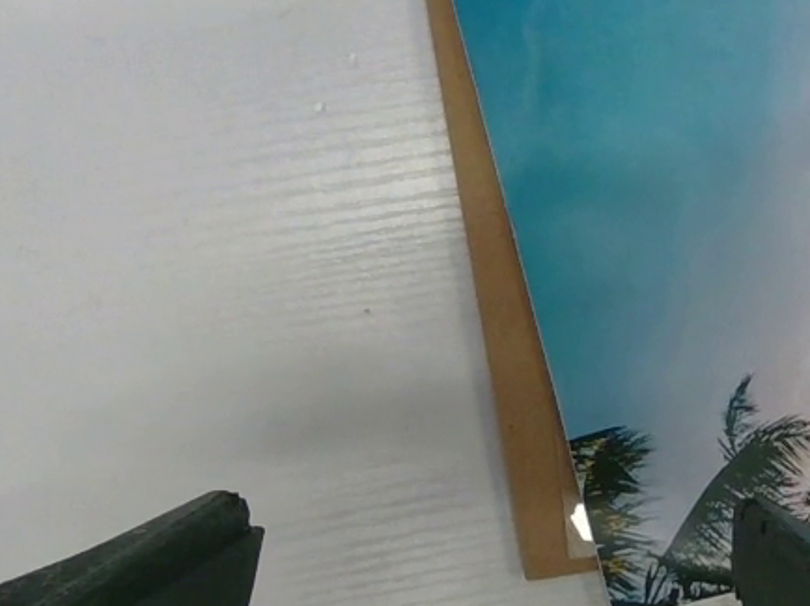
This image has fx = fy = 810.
Do I correct left or right to get aligned with the brown backing board at (545, 495)? Answer: right
How far must you still advance to be level with the brown backing board at (545, 495)? Answer: 41 millimeters
